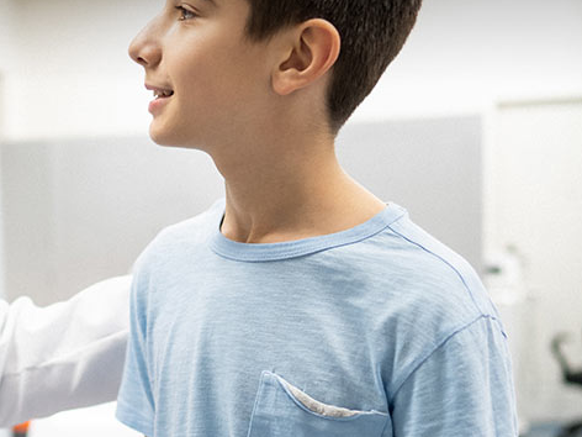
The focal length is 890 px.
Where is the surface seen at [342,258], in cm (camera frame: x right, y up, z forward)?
(4, -4, 84)

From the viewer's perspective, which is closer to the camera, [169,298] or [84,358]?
[169,298]

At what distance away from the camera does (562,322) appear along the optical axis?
232 inches

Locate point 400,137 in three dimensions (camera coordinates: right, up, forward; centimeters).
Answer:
(16, 13, 157)

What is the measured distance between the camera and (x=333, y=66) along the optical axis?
0.84 metres

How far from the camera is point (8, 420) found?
124 cm

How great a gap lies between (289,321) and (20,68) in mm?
3350

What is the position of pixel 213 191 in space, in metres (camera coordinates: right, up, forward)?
(-0.14, 0.05, 1.58)

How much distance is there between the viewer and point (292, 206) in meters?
0.87

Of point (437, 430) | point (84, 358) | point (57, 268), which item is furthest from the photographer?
point (57, 268)

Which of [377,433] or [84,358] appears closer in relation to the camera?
[377,433]

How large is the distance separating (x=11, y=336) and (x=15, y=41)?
9.95ft

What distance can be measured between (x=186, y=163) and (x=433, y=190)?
0.40 metres

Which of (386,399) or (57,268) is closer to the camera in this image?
(386,399)

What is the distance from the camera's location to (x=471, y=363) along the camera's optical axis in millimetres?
809

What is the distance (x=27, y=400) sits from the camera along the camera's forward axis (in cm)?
122

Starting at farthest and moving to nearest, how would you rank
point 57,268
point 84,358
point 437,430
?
point 57,268, point 84,358, point 437,430

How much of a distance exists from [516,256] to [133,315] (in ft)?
16.1

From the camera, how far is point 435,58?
2.67 m

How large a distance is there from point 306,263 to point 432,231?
794 mm

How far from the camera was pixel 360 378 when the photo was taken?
826 millimetres

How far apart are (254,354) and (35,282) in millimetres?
1125

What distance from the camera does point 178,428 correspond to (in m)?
0.90
